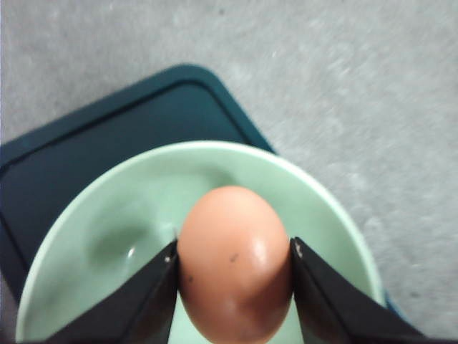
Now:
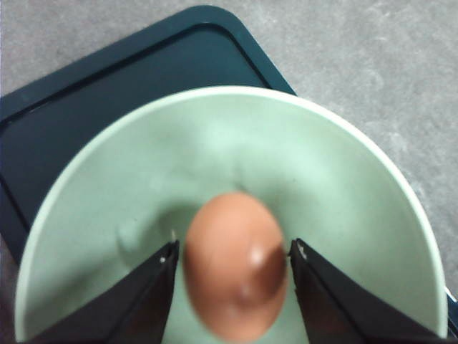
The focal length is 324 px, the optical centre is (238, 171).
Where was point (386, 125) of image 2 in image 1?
[347, 166]
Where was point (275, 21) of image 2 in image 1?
[249, 76]
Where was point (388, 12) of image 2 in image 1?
[348, 68]
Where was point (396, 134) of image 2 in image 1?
[356, 174]
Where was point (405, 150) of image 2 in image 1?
[363, 189]
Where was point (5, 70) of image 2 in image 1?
[7, 119]
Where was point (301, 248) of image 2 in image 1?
on the gripper
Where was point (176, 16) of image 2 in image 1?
[162, 73]
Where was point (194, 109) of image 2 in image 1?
[173, 158]
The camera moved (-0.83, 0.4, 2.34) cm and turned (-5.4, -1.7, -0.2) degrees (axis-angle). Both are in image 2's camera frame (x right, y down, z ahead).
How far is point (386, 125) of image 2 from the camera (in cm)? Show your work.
In image 1: (347, 166)
Lens distortion: small
Corrected for the turn = (347, 166) rotated by (5.4, 1.7, 0.2) degrees = (359, 136)
Parallax in x = 359 − 386 = -27 px
Pixels from centre = 359 − 238 = 121 px
Depth = (focal length × move right − pixels from centre × move ahead) ÷ parallax = (324 × (-0.83) − 121 × 2.34) ÷ (-27) = (-268.92 − 283.14) ÷ (-27) = -552.06 ÷ (-27) = 20.4 cm
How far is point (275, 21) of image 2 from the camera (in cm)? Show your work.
In image 1: (249, 76)
Lens distortion: small
Corrected for the turn = (249, 76) rotated by (5.4, 1.7, 0.2) degrees = (260, 42)
Parallax in y = 42 − 21 = 21 px
Pixels from centre = 42 − 171 = -129 px
Depth = (focal length × move down − pixels from centre × move ahead) ÷ parallax = (324 × 0.4 − (-129) × 2.34) ÷ 21 = (129.6 − (-301.86)) ÷ 21 = 431.46 ÷ 21 = 20.5 cm
